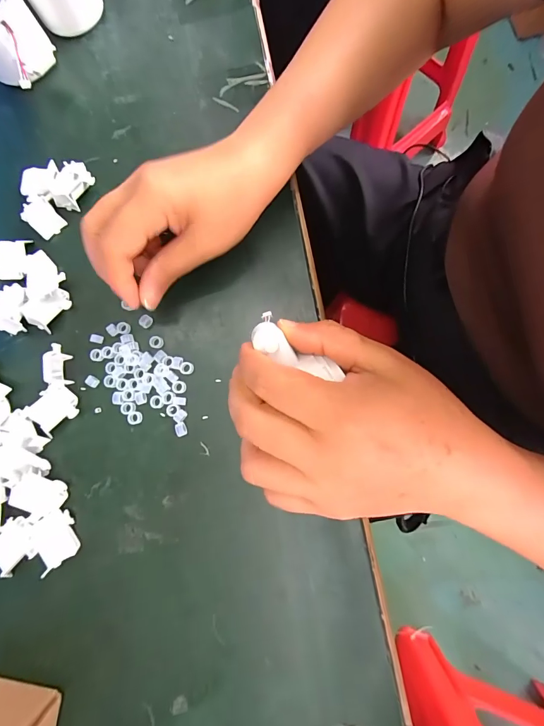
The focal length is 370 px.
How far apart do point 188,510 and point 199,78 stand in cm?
34.0

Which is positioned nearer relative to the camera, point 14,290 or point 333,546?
point 333,546

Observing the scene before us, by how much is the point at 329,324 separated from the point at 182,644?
0.218 meters

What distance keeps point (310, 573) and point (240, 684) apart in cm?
7.5

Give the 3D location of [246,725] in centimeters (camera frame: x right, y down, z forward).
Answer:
(-1.6, 20.7, 24.1)

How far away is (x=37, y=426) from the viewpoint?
260 mm

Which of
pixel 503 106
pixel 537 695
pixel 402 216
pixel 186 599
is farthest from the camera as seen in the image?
pixel 503 106

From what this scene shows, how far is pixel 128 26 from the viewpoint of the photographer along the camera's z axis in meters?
0.293

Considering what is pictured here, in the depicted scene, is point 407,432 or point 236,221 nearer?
point 407,432

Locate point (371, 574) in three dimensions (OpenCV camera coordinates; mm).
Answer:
(59, 124, 242)

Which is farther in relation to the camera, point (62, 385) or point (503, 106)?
point (503, 106)

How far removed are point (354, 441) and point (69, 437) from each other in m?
0.202

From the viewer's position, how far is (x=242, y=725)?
24.1 centimetres

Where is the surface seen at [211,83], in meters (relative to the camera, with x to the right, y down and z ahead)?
(-0.052, -0.239, 0.284)

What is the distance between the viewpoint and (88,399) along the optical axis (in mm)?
265

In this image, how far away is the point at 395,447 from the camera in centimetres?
17.5

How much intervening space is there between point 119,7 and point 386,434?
42.1 cm

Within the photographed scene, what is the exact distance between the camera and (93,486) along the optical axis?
25.9cm

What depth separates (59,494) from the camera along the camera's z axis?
0.842 ft

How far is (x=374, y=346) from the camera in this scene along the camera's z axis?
7.67 inches

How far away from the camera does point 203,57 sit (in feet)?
0.941

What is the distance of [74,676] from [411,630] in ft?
2.959

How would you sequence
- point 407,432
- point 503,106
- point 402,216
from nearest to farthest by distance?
point 407,432 < point 402,216 < point 503,106
